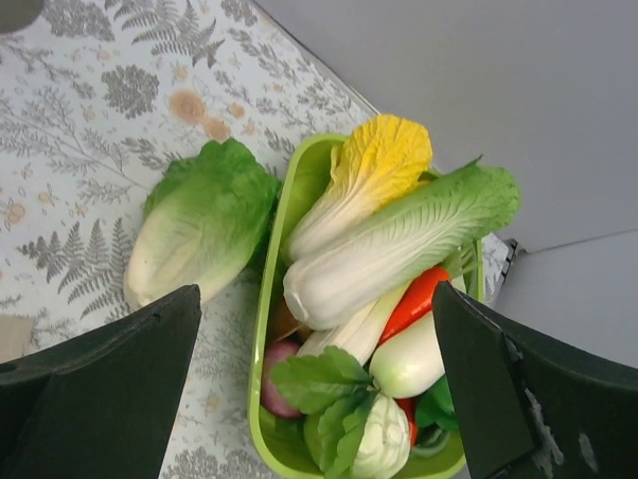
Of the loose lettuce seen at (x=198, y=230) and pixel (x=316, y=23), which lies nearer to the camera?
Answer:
The loose lettuce seen at (x=198, y=230).
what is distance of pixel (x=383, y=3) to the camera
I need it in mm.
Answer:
491mm.
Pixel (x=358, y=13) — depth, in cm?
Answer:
51.5cm.
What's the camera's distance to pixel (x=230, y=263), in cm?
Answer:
37.7cm.
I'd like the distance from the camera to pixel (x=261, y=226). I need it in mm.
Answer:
408mm.
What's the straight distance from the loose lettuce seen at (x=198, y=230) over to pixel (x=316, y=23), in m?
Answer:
0.359m.
